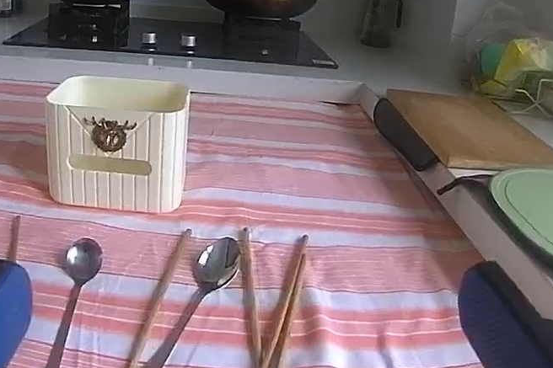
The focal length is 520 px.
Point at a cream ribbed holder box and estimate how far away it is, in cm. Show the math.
Position in the image: (114, 132)
Edge pixels: (47, 139), (186, 148)
Size in the image = √((186 − 47)² + (148 − 139)²) = 139 px
True size ≈ 16.0 cm
Distance from the camera = focal length × true size / size in the image = 520 × 16.0 / 139 = 59.9 cm
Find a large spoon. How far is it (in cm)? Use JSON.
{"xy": [217, 262], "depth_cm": 49.3}
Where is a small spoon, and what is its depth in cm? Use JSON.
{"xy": [85, 254], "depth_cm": 47.1}
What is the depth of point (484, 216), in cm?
53.7
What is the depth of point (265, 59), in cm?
114.2
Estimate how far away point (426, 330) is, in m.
0.427
